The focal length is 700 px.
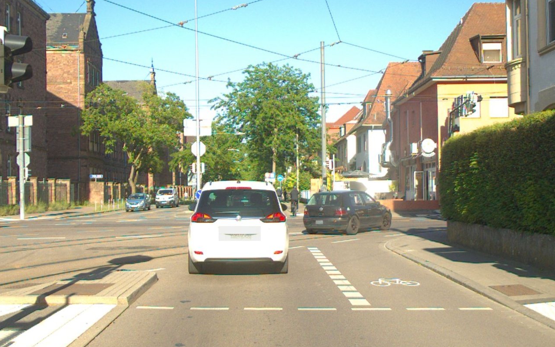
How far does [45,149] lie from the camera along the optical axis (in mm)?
64599

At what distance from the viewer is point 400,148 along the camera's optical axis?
53.0 m

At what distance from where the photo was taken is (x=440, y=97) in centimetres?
4164

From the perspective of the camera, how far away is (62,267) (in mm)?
13975

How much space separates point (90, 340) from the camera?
7.06 m

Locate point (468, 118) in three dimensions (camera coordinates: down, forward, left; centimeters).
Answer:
(-313, 4160, -1134)

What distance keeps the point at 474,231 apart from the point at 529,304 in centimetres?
711

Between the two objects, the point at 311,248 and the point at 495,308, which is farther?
the point at 311,248

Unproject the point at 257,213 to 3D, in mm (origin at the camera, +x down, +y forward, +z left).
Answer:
(639, 11797, 335)

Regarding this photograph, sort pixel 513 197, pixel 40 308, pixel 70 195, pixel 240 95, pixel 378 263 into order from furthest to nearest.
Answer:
pixel 240 95 → pixel 70 195 → pixel 378 263 → pixel 513 197 → pixel 40 308

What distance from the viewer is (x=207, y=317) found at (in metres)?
8.46

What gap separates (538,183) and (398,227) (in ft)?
43.7

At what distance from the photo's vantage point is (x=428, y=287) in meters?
10.9

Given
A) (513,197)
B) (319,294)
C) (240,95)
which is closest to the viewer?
(319,294)

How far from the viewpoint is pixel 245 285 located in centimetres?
1120

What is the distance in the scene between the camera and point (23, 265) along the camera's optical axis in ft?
47.1

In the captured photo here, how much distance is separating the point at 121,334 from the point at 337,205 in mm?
15112

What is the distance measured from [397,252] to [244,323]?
9139mm

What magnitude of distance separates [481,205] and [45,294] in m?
9.57

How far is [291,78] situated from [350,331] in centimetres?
7220

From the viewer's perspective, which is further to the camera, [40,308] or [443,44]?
[443,44]

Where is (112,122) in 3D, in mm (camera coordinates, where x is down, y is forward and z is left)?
(-5436, 78751, 18443)

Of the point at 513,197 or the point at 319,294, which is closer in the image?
the point at 319,294
